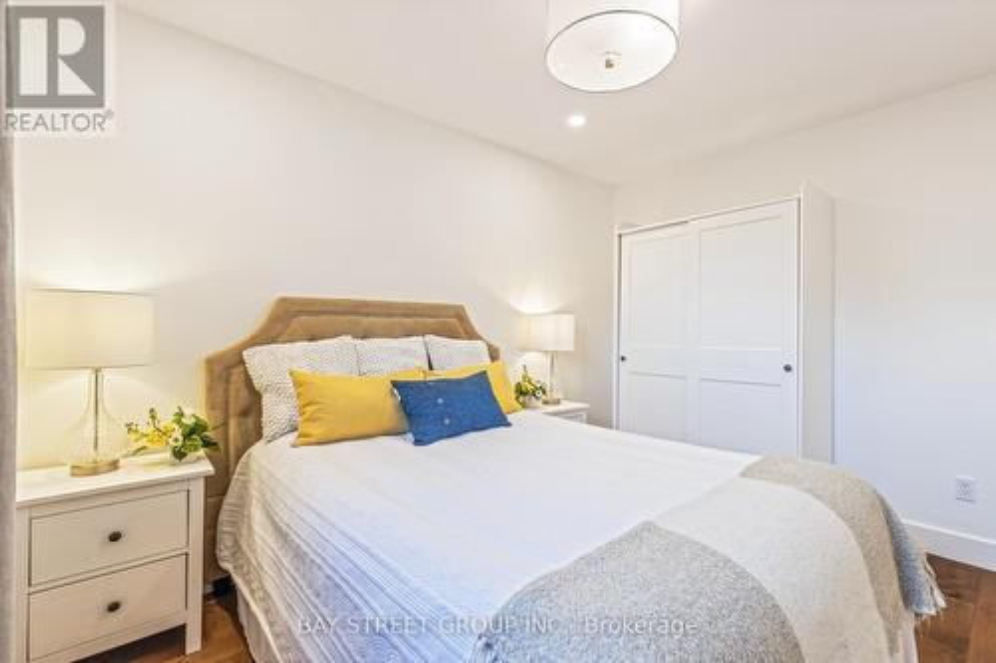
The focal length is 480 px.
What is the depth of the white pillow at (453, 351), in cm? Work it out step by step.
Endpoints: (427, 353), (488, 347)
Actual size ≈ 34.2 cm
Size in pixels = √((488 - 427)² + (353 - 347)²) = 61 px
Distance from the camera = focal length × actual size / size in pixels = 480 × 34.2 / 61 = 269.1 cm
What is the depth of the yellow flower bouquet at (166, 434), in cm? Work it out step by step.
Endpoints: (126, 433), (212, 431)
Actual size ≈ 34.0 cm
Size in pixels = √((212 - 126)² + (433 - 431)²) = 86 px
Distance from the camera = focal length × actual size / size in pixels = 480 × 34.0 / 86 = 189.8 cm
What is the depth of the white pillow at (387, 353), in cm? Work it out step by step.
Endpoints: (357, 357), (426, 352)
Actual size ≈ 35.2 cm
Size in pixels = √((426 - 357)² + (357 - 352)²) = 69 px
Distance from the camera = focal length × actual size / size in pixels = 480 × 35.2 / 69 = 244.9 cm
